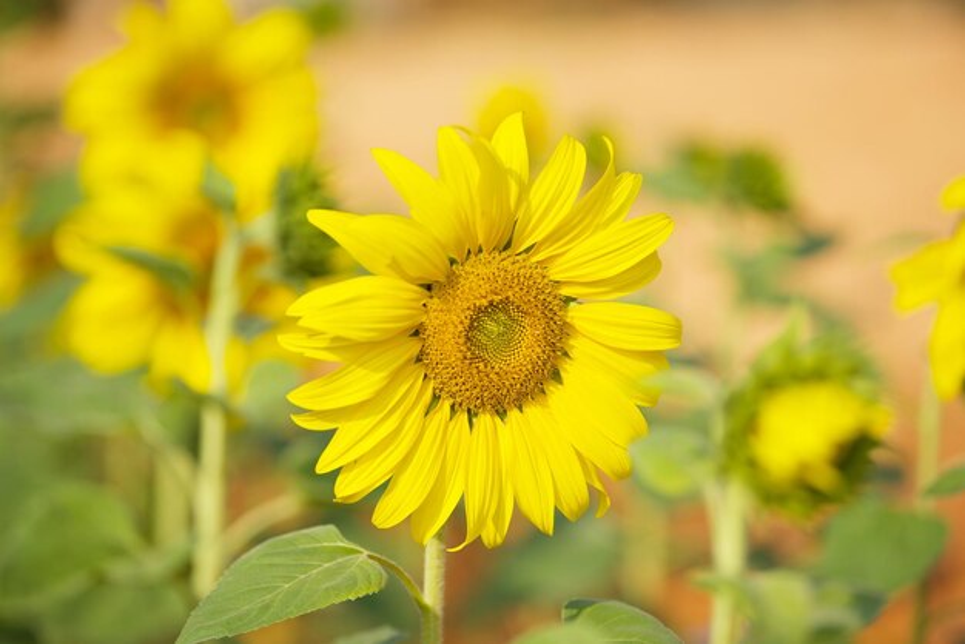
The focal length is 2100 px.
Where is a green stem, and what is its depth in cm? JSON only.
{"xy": [213, 419], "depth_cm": 99.2}
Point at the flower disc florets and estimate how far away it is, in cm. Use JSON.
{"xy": [492, 332], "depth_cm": 75.3}
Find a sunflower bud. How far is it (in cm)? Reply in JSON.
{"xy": [805, 424], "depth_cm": 84.7}
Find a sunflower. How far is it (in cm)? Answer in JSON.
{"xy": [486, 339], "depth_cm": 75.3}
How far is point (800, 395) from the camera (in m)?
0.862
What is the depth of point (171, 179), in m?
1.130
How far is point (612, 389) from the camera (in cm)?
74.9
